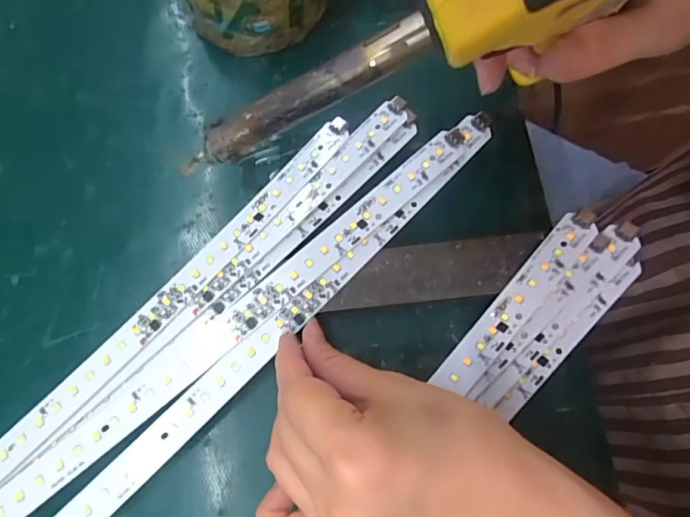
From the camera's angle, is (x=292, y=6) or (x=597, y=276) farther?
(x=292, y=6)

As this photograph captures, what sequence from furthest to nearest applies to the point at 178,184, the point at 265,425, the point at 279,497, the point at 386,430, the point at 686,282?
1. the point at 686,282
2. the point at 178,184
3. the point at 265,425
4. the point at 279,497
5. the point at 386,430

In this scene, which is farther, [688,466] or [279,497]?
[688,466]

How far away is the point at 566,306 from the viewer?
9.39 inches

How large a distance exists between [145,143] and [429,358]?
205mm

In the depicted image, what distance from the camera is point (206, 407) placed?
220mm

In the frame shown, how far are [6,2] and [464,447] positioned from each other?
0.37 meters

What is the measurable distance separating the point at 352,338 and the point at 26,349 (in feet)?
0.57

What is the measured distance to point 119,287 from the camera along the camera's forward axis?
25.3 centimetres

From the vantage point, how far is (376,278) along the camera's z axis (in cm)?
24.4

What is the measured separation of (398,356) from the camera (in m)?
0.25

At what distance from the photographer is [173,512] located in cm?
21.9

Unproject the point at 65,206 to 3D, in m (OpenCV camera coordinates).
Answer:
(-0.162, -0.030, 0.265)

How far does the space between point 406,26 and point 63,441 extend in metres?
0.23

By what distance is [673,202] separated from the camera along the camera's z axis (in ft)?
1.08

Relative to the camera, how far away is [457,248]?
24.9cm

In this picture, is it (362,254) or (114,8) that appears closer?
(362,254)

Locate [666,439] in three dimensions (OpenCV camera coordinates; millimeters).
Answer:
(193, 110, 297)

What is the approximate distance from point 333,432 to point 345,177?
13.9 centimetres

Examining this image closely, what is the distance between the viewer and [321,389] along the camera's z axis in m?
0.18

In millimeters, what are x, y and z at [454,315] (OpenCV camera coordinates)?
(57, 31, 254)

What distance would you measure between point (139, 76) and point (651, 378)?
0.37m

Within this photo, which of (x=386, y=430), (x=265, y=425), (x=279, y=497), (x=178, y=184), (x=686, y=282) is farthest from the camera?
(x=686, y=282)
